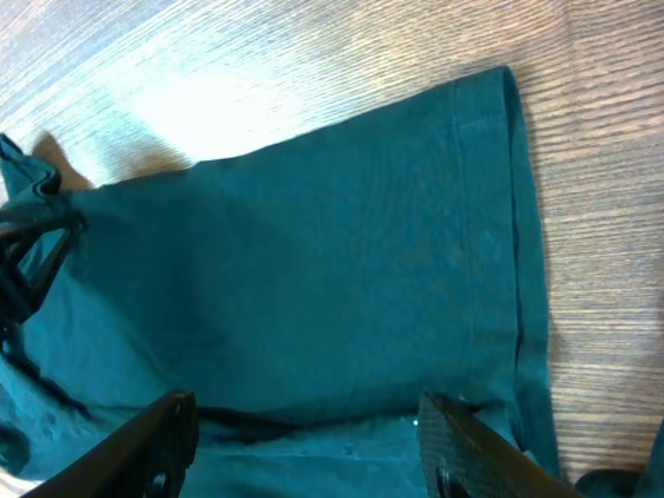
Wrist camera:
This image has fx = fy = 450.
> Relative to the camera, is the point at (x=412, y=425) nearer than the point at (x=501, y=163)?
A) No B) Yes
A
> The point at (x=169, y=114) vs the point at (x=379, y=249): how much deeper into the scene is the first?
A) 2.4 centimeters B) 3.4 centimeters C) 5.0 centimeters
C
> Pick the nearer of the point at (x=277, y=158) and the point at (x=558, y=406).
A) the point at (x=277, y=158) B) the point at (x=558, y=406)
B
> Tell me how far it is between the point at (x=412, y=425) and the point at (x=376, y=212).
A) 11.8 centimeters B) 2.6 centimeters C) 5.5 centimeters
A
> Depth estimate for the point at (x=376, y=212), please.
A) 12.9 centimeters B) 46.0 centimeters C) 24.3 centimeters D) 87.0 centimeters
C
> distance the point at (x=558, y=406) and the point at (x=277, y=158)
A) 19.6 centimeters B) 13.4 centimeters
A
